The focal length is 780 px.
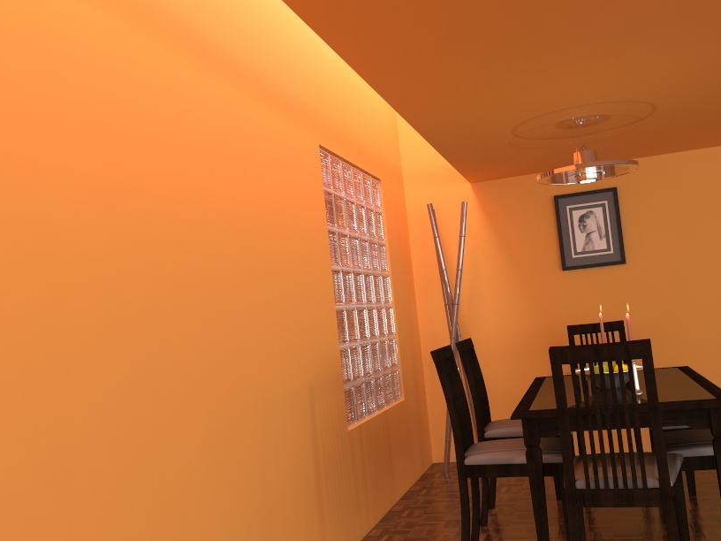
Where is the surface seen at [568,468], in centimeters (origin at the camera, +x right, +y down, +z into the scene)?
(61, 58, 231)

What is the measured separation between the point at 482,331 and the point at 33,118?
143 inches

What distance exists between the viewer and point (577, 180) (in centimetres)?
347

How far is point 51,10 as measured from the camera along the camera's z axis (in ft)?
5.57

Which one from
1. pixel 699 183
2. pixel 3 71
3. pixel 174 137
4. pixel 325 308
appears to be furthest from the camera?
pixel 699 183

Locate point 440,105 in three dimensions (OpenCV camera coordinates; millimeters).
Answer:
(303, -626, 2994)

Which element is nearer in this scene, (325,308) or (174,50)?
(174,50)

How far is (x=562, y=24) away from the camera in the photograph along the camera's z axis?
226 centimetres

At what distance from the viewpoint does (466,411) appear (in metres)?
3.11

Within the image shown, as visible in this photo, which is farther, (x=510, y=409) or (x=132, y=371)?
(x=510, y=409)

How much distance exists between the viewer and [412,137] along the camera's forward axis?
198 inches

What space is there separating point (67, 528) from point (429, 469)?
3394 millimetres

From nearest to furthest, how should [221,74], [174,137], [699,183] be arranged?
1. [174,137]
2. [221,74]
3. [699,183]

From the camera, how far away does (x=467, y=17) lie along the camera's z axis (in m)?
2.12

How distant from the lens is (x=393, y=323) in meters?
4.39

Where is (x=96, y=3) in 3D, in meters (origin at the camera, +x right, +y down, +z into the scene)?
(-0.63, -0.64, 1.87)

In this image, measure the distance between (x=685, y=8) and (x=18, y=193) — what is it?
1836mm

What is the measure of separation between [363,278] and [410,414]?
1008 millimetres

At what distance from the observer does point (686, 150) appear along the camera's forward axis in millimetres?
4560

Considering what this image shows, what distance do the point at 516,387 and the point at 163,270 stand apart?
10.5 ft

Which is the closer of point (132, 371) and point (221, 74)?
point (132, 371)

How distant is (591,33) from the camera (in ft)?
7.75

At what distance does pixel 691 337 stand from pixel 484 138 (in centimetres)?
187
